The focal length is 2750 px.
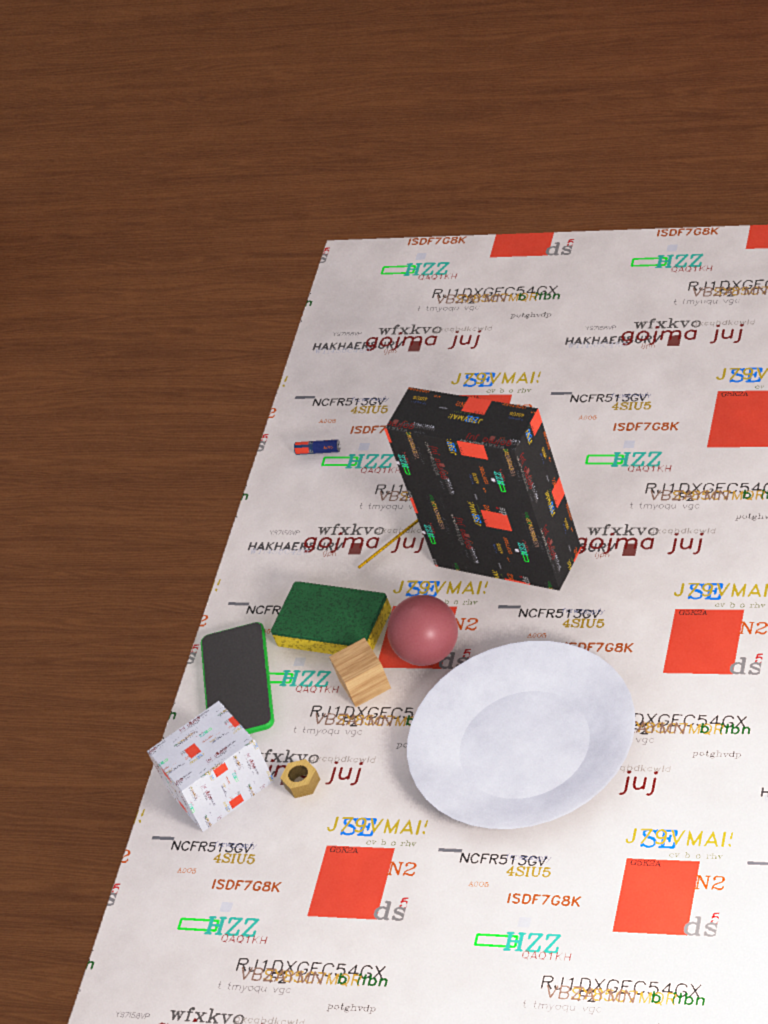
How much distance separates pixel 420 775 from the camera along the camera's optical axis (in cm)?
267.5

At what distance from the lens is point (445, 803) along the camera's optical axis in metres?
2.646

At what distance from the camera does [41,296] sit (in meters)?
4.400

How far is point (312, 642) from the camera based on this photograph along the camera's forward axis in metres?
2.829

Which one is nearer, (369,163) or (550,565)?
(550,565)

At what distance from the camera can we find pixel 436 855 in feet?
8.636

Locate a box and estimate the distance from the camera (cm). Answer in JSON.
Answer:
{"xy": [484, 487], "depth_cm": 273.0}

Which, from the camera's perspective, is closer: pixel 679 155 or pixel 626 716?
pixel 626 716

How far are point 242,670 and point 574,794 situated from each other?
0.409m

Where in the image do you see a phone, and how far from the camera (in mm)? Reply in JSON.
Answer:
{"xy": [239, 675], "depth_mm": 2838}

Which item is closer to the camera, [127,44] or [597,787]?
[597,787]

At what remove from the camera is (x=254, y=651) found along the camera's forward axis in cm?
285.5

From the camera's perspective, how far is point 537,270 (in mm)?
3144

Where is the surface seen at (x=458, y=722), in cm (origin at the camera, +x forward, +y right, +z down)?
(272.4, 7.4, 20.9)

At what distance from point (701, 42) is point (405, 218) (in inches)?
22.30

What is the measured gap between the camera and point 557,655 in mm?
2734

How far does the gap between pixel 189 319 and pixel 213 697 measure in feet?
5.019

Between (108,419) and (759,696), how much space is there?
1.726 metres

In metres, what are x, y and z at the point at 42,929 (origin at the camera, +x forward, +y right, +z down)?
(3.550, -0.441, 0.539)
